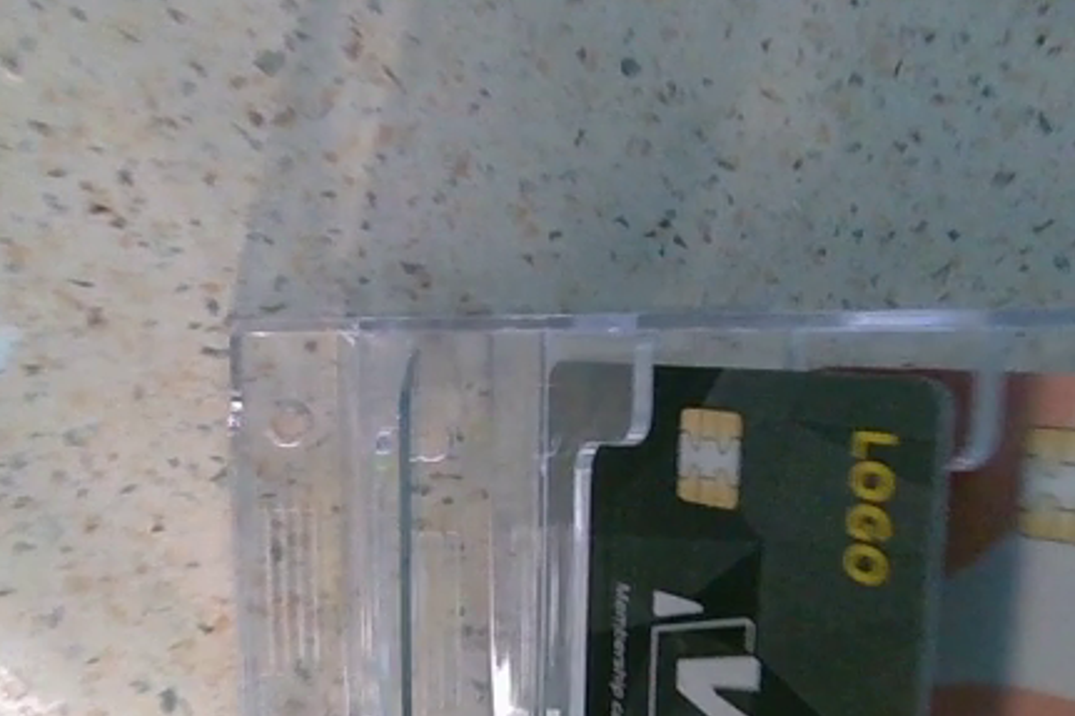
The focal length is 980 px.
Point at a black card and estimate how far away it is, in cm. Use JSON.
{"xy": [769, 627], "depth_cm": 10.6}
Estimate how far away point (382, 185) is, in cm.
17.3
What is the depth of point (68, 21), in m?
0.167
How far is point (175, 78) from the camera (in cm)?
16.9
